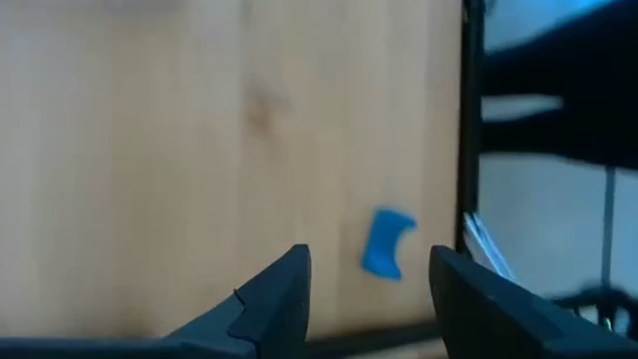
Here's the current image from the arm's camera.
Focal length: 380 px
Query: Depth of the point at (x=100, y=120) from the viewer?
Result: 28 centimetres or so.
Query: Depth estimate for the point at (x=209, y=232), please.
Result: About 32 centimetres from the camera.
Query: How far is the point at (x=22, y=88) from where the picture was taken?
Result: Around 27 centimetres.
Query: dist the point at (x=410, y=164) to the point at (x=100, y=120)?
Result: approx 28 centimetres
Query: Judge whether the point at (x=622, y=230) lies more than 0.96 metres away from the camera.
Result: yes
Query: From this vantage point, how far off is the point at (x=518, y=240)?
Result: It's 130 centimetres away.
